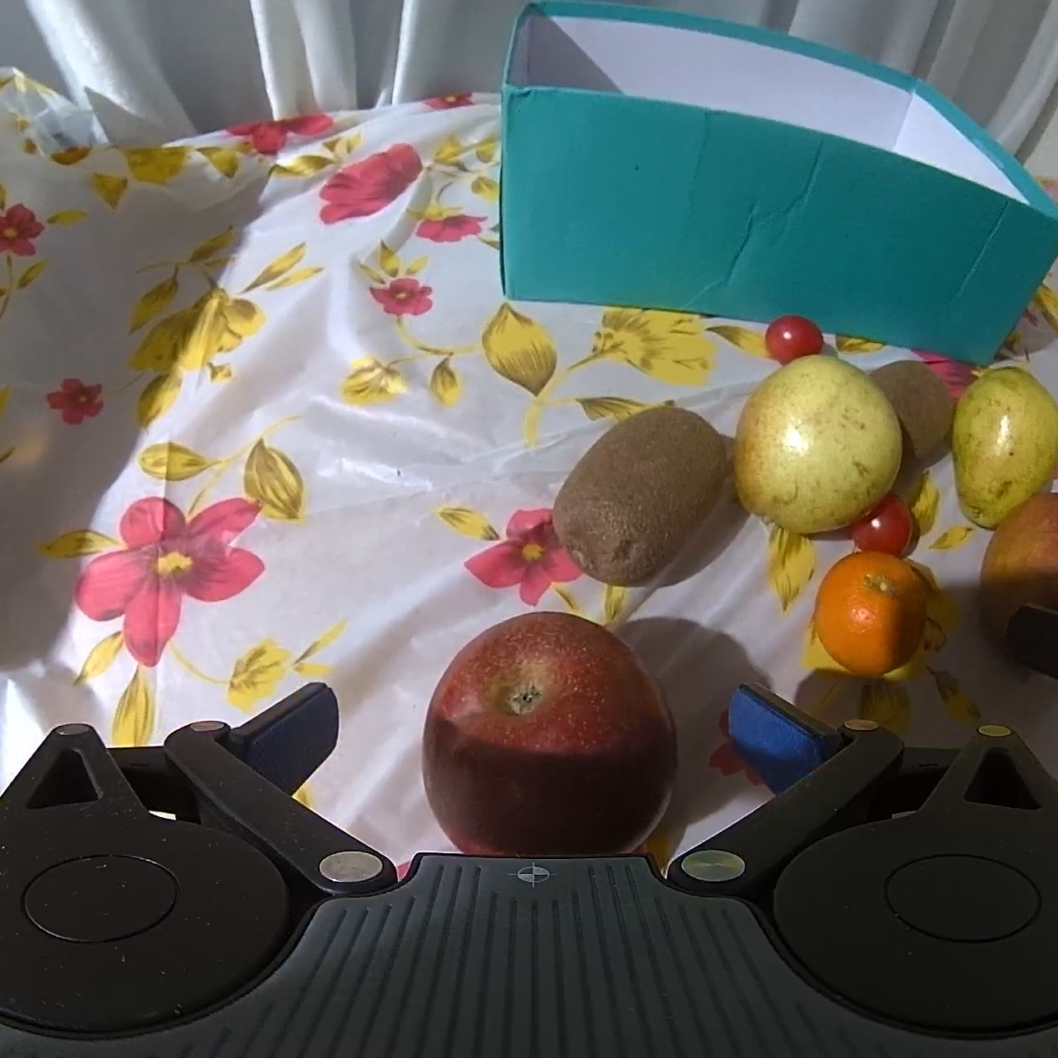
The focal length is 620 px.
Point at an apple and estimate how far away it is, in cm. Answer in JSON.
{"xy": [550, 733], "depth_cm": 12.5}
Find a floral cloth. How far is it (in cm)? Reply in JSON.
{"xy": [221, 425], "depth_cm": 23.5}
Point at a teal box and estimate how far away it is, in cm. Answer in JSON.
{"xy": [686, 161], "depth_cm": 20.2}
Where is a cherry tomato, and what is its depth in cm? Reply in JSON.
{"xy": [792, 336], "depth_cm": 24.8}
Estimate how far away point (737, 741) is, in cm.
13.0
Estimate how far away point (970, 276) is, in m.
0.224
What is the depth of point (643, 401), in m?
0.247
